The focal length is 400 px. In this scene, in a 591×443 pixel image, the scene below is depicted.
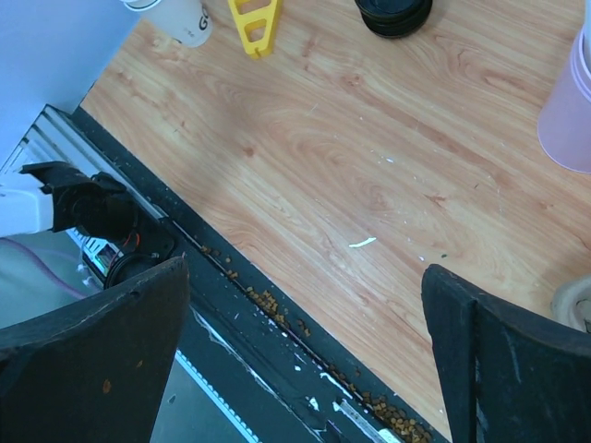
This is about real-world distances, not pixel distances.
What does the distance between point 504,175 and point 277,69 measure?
13.38 inches

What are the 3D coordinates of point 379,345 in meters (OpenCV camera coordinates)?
(0.098, 0.142, 0.449)

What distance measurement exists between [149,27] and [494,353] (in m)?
0.760

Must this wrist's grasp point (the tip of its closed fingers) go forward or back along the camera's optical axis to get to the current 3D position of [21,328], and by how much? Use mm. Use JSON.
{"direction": "back", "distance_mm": 63}

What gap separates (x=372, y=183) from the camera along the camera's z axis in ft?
1.598

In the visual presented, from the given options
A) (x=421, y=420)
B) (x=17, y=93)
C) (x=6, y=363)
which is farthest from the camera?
(x=17, y=93)

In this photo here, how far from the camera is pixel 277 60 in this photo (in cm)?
57.3

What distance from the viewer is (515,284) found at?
0.406 m

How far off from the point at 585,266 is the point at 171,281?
42.2 cm

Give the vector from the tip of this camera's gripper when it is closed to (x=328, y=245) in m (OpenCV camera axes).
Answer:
(0.038, 0.012, 0.345)

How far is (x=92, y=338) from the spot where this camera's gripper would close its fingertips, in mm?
77

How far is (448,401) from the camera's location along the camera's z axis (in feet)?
0.377

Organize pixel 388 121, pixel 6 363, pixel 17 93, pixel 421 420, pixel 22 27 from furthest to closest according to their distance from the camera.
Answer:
pixel 17 93, pixel 22 27, pixel 388 121, pixel 421 420, pixel 6 363

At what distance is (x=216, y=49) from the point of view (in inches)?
24.42

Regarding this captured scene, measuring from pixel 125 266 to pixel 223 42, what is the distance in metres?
0.366

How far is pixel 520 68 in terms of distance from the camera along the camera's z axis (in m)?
0.443

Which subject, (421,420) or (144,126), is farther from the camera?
(144,126)

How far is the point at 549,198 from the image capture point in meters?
0.408

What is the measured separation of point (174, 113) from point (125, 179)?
13.5 cm

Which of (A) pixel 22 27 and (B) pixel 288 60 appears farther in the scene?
(A) pixel 22 27

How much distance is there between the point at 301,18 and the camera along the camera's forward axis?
0.571 meters

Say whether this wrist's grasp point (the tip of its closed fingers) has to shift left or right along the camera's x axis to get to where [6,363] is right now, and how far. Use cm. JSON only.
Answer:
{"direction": "left", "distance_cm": 5.0}

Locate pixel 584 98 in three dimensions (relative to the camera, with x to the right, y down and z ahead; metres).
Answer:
(0.227, -0.097, 0.295)

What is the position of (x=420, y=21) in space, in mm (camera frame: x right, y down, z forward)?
(157, -250, 483)

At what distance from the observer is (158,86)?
652 mm

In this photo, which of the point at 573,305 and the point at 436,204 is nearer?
the point at 573,305

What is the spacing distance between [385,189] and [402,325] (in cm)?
16.1
